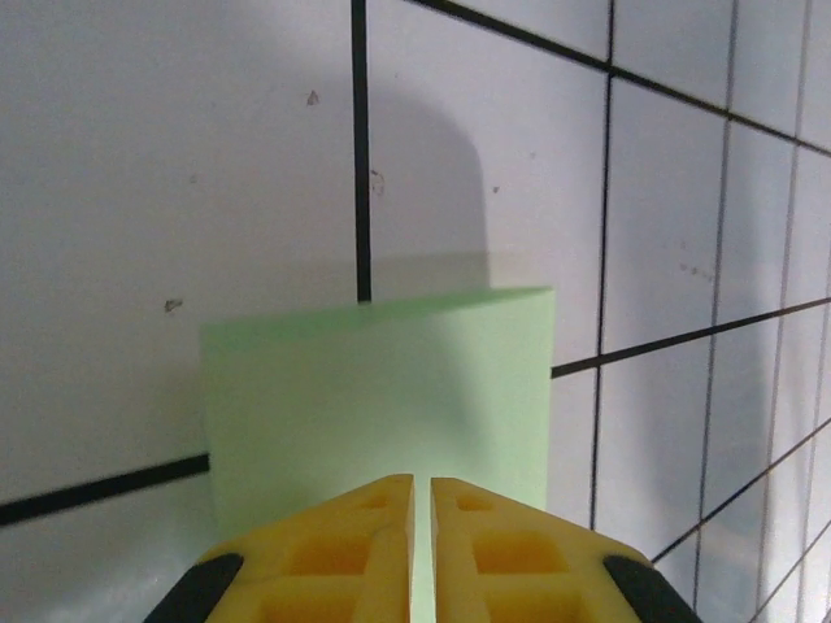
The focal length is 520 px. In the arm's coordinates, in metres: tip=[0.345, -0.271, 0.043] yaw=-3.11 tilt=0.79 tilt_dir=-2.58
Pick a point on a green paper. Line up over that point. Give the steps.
Green paper: pixel (330, 401)
Spot straight below the gripper: (360, 470)
Error right in the picture ≈ -0.008 m
Error up in the picture ≈ 0.015 m
Picture right, in the arm's axes = (cos(yaw), sin(yaw)) = (cos(-3.11), sin(-3.11)) = (-1.000, -0.032)
Picture up, in the arm's axes = (-sin(yaw), cos(yaw)) = (0.032, -1.000)
Move = error right · picture right + error up · picture up = -0.008 · (-1.000, -0.032) + 0.015 · (0.032, -1.000) = (0.008, -0.015) m
Goal = tip + move = (0.345, -0.271) + (0.008, -0.015) = (0.353, -0.286) m
Length of the move = √(0.008² + (-0.015)²) = 0.017 m
Lined up already (within 0.02 m)? 0.017 < 0.02, so yes
